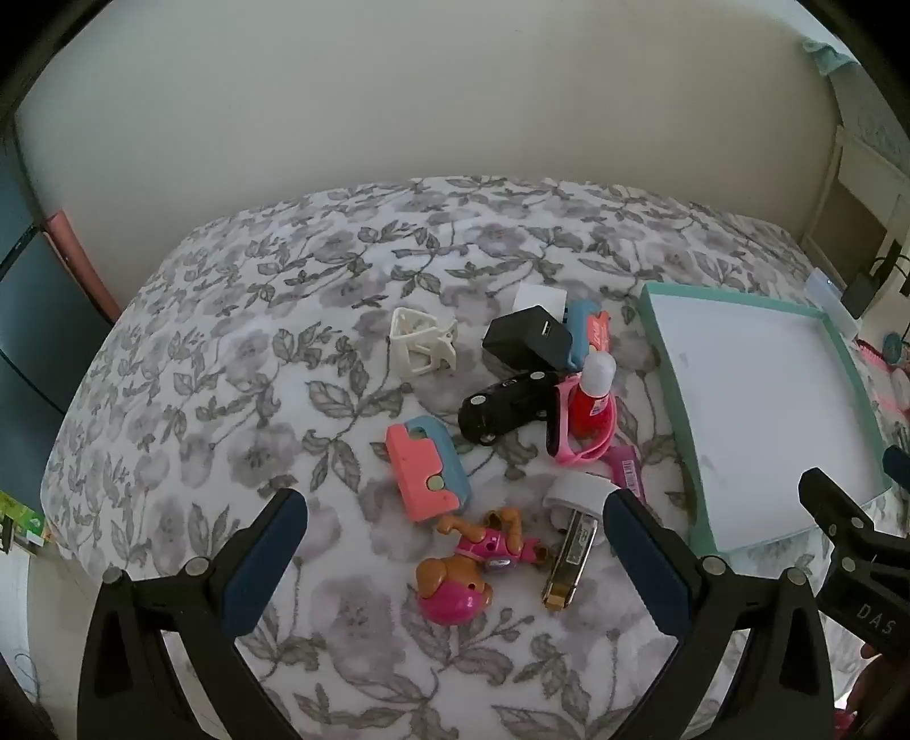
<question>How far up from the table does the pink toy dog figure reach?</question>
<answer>about 35 millimetres</answer>
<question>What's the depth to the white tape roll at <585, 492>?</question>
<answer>about 173 millimetres</answer>
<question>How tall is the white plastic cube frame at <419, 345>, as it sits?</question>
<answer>about 48 millimetres</answer>
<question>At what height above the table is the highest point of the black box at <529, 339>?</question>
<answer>about 56 millimetres</answer>
